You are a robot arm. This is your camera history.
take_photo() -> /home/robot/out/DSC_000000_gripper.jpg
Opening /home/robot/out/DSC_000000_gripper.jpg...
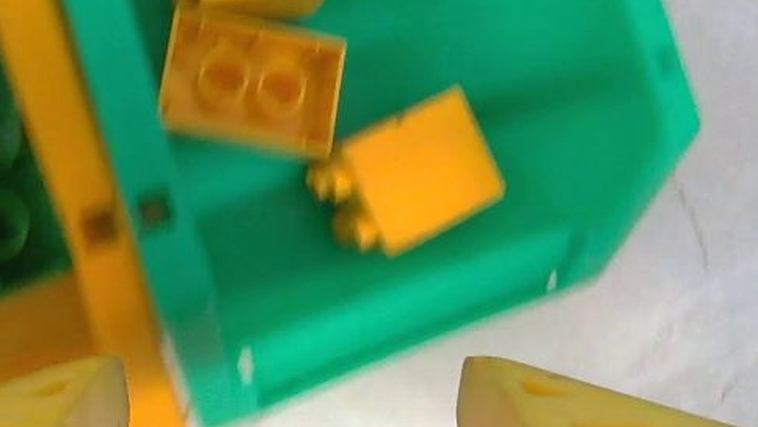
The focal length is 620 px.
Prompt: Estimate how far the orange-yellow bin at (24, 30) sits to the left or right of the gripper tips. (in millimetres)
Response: 46 mm left

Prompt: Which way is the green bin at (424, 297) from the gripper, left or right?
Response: Right

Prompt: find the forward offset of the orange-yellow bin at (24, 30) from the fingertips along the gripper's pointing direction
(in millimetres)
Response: Approximately 37 mm

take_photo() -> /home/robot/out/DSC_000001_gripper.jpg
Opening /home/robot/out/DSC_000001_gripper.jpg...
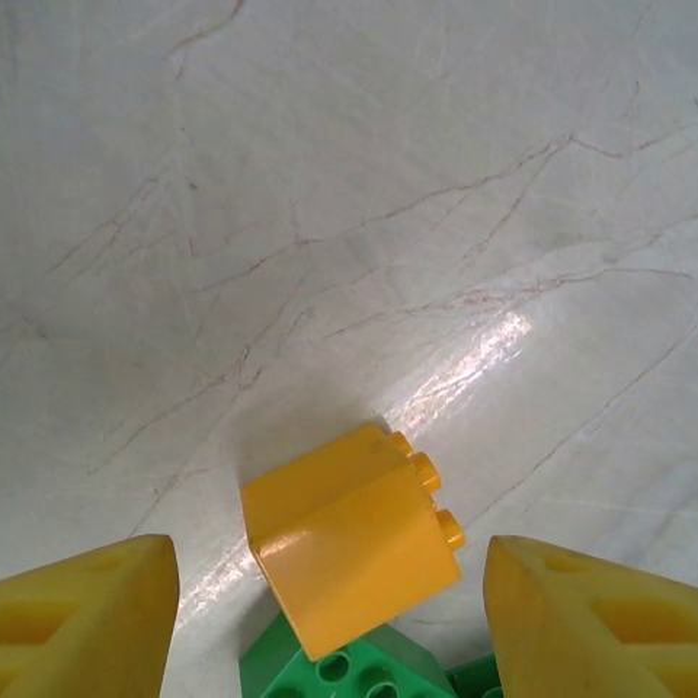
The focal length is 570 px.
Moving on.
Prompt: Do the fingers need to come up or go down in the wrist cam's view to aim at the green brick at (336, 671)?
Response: Down

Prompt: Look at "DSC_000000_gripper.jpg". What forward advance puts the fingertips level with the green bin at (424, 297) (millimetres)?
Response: Approximately 54 mm

